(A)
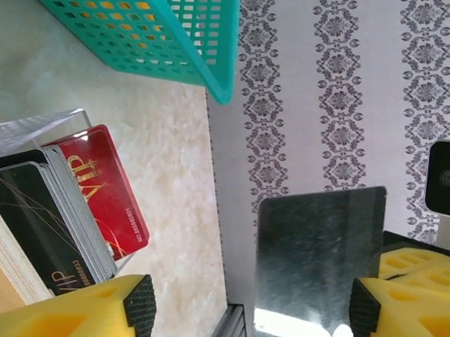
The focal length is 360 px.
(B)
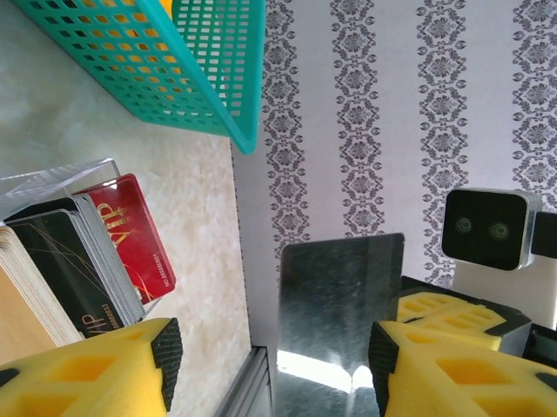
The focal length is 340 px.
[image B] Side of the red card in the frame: left.
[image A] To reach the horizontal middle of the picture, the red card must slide right.
